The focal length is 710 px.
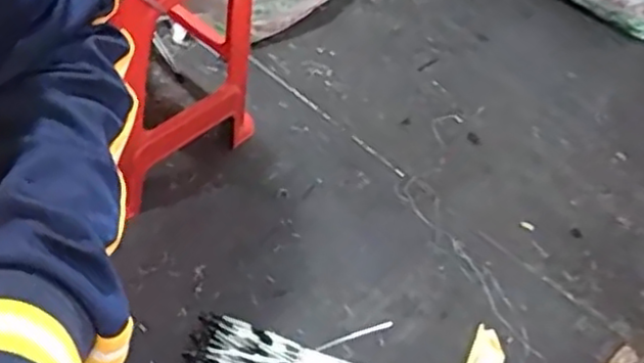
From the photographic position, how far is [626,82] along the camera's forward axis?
1725 mm

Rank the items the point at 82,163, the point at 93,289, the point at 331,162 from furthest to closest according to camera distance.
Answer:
the point at 331,162 > the point at 82,163 > the point at 93,289

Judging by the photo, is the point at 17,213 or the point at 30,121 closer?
the point at 17,213

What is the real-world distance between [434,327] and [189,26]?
2.146 ft

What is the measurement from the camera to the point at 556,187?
56.63 inches

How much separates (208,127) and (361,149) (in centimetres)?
29.8

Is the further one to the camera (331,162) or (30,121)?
(331,162)

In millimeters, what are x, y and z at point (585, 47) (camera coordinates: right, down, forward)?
(552, -301, 1753)

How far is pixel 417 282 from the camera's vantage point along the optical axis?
3.983 ft

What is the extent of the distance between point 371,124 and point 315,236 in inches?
11.72

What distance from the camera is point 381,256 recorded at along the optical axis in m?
1.242

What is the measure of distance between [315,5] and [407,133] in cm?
37.2

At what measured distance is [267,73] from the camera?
1460 millimetres

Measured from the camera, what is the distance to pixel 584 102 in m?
1.604

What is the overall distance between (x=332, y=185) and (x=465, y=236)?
23.2 cm

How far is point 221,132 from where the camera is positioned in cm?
131.9

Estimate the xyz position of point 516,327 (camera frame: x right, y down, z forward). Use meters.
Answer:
(0.281, 0.222, 1.226)

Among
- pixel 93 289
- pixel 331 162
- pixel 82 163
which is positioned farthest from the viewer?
pixel 331 162

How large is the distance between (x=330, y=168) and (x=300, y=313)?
30.1 cm

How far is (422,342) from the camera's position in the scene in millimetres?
1162

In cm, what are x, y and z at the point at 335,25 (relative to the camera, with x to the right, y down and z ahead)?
(2.0, -34.4, 159.3)

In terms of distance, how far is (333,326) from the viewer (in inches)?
44.94

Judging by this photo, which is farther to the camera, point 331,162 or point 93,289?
point 331,162
